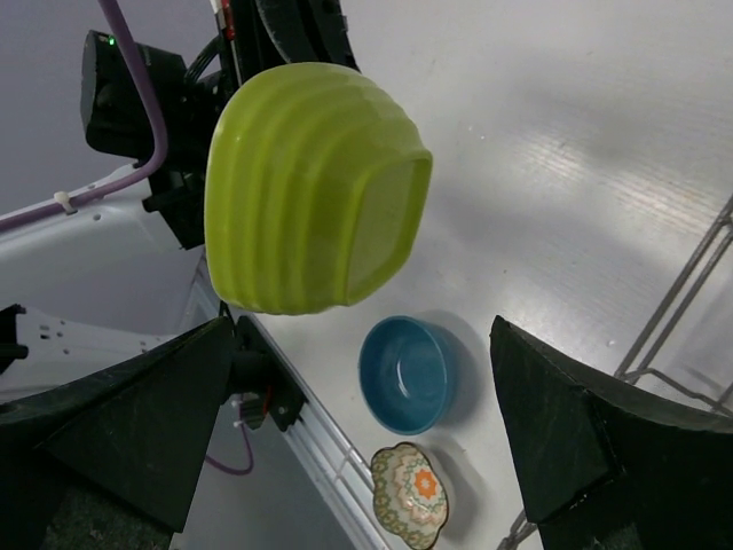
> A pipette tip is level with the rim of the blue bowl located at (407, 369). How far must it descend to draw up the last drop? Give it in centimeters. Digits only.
3.5
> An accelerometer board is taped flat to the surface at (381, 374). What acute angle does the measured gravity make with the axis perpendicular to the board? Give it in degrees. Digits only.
57
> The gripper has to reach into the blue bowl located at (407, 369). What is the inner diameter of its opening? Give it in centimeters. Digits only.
10.8
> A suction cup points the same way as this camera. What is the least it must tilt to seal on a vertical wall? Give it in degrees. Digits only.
44
